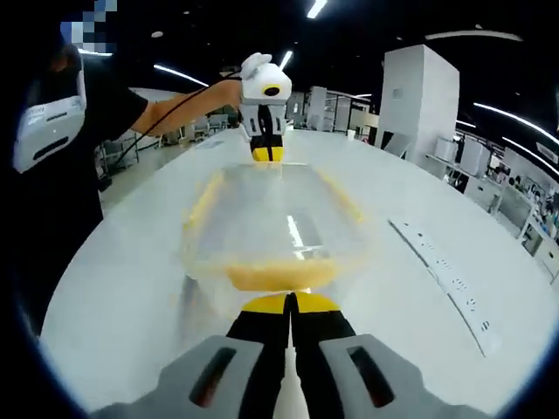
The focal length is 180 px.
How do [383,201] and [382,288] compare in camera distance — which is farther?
[383,201]

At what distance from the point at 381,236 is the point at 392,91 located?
3482 millimetres

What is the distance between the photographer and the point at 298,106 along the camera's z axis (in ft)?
18.513

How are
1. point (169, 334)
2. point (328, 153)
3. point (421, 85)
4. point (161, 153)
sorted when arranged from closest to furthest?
1. point (169, 334)
2. point (328, 153)
3. point (421, 85)
4. point (161, 153)

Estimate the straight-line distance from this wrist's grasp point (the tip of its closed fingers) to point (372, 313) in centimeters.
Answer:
8.7

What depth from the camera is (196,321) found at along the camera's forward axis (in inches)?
5.14

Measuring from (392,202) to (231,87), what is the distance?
41.7 cm

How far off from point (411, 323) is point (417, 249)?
137 mm

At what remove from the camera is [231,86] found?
0.273 metres

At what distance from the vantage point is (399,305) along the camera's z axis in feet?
0.510

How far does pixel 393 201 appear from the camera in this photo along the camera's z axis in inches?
15.06

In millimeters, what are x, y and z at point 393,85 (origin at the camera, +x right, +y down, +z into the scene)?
(1833, -2246, 2301)

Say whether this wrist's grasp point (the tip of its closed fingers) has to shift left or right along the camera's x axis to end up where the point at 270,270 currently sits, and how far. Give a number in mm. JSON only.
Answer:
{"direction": "left", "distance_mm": 22}

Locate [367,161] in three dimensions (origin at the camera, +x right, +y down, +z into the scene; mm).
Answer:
(334, -224, 726)

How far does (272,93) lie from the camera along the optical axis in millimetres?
242

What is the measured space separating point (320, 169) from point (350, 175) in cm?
9.0

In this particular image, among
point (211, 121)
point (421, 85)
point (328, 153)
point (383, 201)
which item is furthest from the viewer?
point (211, 121)

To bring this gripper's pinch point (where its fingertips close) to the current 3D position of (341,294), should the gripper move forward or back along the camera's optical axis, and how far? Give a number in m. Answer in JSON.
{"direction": "forward", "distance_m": 0.045}

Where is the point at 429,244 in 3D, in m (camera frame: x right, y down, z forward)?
(0.236, 0.054, 0.244)

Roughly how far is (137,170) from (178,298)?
13.191 feet

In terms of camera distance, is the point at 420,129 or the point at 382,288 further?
the point at 420,129

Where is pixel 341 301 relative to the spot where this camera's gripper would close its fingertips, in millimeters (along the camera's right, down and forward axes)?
(40, 33, 37)

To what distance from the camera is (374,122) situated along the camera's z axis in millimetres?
3381

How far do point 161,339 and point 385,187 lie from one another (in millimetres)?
552

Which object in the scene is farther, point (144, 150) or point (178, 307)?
point (144, 150)

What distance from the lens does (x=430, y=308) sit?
0.144 metres

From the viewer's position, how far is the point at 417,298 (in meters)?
0.160
